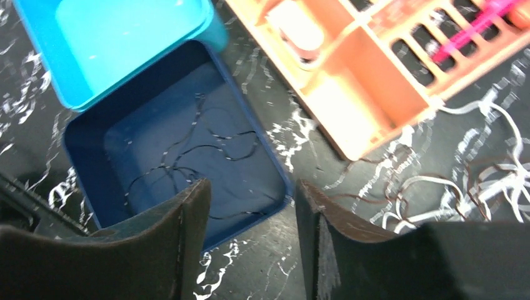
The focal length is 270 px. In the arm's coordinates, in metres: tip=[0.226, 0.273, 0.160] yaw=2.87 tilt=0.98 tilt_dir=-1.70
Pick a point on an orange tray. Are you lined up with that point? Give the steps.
Orange tray: pixel (365, 98)
Going straight down, the gripper lands at: (285, 181)
Gap right in the image ≈ 0.084 m
Gap up in the image ≈ 0.084 m
Image right, in the arm's axes = (cos(yaw), sin(yaw)) = (cos(2.87), sin(2.87)) = (-0.963, 0.268)
Image up, in the arm's axes = (-sin(yaw), cos(yaw)) = (-0.268, -0.963)
Move = gap right × image right + gap up × image up = 0.084 × (-0.963, 0.268) + 0.084 × (-0.268, -0.963) = (-0.103, -0.058) m
Target = tip + move = (0.226, 0.273) + (-0.103, -0.058) = (0.123, 0.215) m
Length of the move = √((-0.103)² + (-0.058)²) = 0.118 m
Lined up (within 0.02 m)? 0.118 ≥ 0.02, so no
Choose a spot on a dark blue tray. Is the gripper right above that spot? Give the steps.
Dark blue tray: pixel (120, 135)
Going straight down, the gripper lands at: (285, 181)
Gap right in the image ≈ -0.199 m
Gap up in the image ≈ 0.056 m
Image right, in the arm's axes = (cos(yaw), sin(yaw)) = (cos(2.87), sin(2.87)) = (-0.963, 0.268)
Image up, in the arm's axes = (-sin(yaw), cos(yaw)) = (-0.268, -0.963)
Move = gap right × image right + gap up × image up = -0.199 × (-0.963, 0.268) + 0.056 × (-0.268, -0.963) = (0.177, -0.107) m
Target = tip + move = (0.226, 0.273) + (0.177, -0.107) = (0.403, 0.166) m
Length of the move = √(0.177² + (-0.107)²) = 0.207 m
Lined up (within 0.02 m)? 0.207 ≥ 0.02, so no
